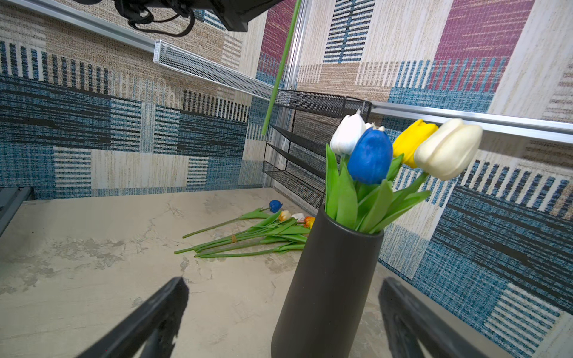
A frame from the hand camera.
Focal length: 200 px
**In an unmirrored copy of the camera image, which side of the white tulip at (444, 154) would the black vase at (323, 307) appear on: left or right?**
left

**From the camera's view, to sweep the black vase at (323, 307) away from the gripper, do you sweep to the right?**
yes

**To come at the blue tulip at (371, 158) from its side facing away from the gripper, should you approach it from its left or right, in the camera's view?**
right

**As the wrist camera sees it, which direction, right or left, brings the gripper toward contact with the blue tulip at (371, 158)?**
right

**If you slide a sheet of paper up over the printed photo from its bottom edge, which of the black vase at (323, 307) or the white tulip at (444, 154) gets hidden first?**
the black vase

